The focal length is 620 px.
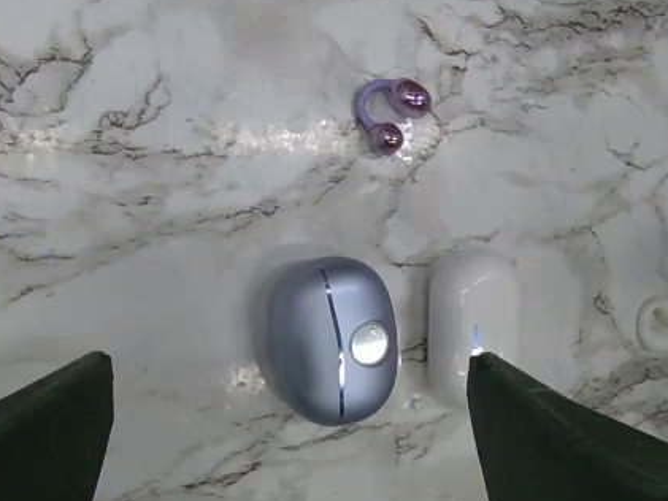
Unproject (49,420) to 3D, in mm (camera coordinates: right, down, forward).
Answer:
(-52, 31, 110)

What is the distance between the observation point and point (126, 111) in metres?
0.22

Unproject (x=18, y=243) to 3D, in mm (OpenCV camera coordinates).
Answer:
(-105, -2, 204)

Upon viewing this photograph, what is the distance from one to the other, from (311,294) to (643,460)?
14.4cm

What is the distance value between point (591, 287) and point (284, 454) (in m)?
0.17

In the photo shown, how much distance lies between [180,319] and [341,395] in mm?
65

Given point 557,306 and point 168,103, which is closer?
point 168,103

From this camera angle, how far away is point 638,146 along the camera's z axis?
30.5 cm

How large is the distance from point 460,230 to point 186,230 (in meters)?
0.12

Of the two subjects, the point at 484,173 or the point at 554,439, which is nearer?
the point at 554,439

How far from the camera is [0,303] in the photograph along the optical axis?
202mm

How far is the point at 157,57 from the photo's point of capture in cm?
21.9

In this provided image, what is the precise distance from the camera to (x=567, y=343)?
0.965ft

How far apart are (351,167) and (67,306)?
11.8 cm

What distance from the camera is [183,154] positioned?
22.3 centimetres

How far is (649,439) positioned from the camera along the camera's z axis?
0.09 metres

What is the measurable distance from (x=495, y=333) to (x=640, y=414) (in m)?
0.12

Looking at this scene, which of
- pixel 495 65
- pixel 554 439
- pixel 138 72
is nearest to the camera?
pixel 554 439

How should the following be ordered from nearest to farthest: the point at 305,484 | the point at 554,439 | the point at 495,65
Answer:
the point at 554,439
the point at 305,484
the point at 495,65

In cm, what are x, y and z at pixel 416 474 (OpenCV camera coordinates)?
(3.6, 9.8, 26.6)

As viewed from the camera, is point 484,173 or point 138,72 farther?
point 484,173

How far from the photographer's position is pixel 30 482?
0.335 ft

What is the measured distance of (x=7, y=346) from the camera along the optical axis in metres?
0.20
